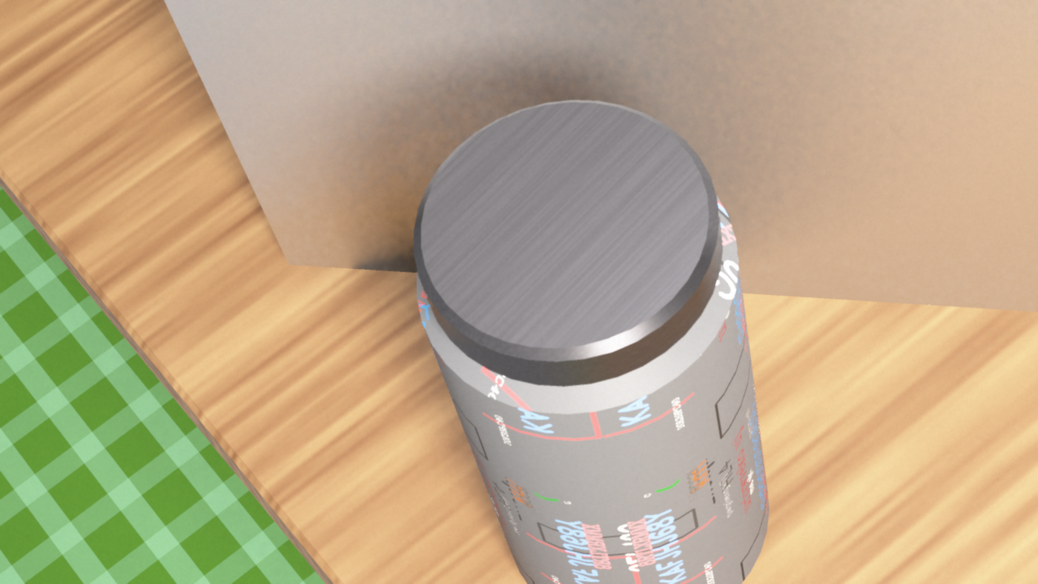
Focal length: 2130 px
distance from camera to the jar seen at 597,346:
44 cm
distance from camera to the spot at pixel 421,490:
60 cm
distance between the spot at pixel 421,490 and the jar seen at 597,346:
17 cm
camera range to the spot at pixel 970,138:
53 cm
sensor-to-spot at pixel 414,1 distance:
52 cm
estimated depth of the spot at pixel 999,436:
58 cm
